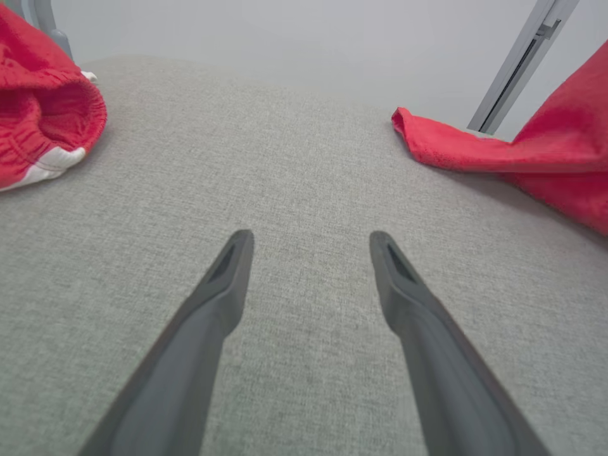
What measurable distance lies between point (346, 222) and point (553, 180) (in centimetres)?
19.2

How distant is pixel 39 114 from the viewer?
194 mm

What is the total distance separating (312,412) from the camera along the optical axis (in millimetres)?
127

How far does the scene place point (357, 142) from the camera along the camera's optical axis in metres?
0.29

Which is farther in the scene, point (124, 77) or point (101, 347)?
point (124, 77)

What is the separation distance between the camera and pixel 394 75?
2.101 feet

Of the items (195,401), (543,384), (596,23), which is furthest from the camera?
(596,23)

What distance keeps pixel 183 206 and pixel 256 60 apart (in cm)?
61.7

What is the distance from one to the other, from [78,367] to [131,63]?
0.36m

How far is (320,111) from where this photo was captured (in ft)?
1.09

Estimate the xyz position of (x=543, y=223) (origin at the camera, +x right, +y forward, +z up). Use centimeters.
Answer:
(19.3, 23.8, 0.4)

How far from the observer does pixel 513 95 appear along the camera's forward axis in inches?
24.71

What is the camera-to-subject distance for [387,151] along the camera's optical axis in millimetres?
284

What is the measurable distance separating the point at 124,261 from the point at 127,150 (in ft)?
0.34

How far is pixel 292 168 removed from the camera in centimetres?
23.6

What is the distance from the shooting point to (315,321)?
0.500 ft

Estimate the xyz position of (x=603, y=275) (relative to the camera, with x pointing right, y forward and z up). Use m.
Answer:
(0.213, 0.205, -0.034)

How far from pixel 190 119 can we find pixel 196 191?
10.1 centimetres

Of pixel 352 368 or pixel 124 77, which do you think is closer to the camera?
pixel 352 368

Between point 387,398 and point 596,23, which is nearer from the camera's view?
point 387,398

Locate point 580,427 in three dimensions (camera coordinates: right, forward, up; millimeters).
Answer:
(130, 136, -95)

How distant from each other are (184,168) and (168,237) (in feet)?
0.21

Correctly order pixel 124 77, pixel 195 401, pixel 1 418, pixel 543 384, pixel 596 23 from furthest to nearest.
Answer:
pixel 596 23 > pixel 124 77 > pixel 543 384 > pixel 1 418 > pixel 195 401
